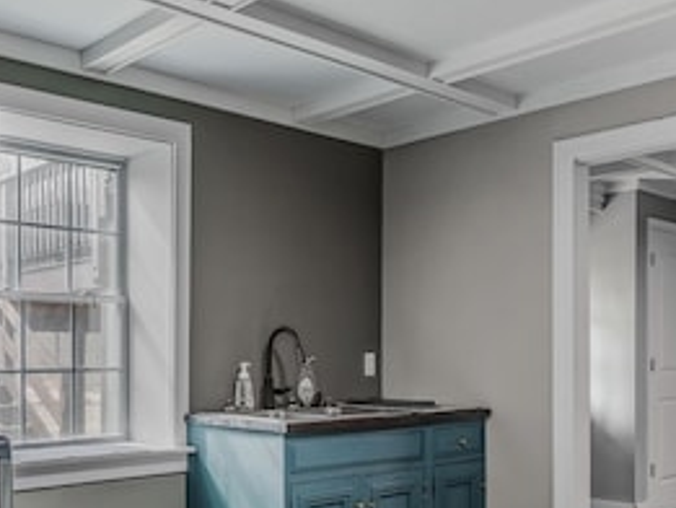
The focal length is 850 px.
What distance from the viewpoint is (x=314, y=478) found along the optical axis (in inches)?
132

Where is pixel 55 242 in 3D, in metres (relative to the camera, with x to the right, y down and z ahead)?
(-1.20, -0.06, 3.52)

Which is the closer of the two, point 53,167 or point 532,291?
point 53,167

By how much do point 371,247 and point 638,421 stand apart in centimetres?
269

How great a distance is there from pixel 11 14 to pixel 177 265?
121cm

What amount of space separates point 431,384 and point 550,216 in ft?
3.22

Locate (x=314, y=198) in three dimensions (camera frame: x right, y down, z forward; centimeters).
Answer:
(-14, -26, 435)

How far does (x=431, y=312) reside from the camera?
14.8 ft

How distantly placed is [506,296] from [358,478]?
47.8 inches

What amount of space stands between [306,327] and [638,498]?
3.18 meters

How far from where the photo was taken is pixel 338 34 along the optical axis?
3.32m

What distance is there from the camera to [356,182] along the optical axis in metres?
4.61

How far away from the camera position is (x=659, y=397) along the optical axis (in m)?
6.57

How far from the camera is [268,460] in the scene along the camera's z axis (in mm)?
3298

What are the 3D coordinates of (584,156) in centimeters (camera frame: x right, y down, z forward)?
(102, -39, 414)

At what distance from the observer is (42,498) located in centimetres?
301

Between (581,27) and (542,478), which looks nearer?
(581,27)

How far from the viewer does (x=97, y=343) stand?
143 inches

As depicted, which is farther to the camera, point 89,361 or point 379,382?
point 379,382

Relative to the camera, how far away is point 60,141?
346 cm

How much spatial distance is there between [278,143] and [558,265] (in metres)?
1.37
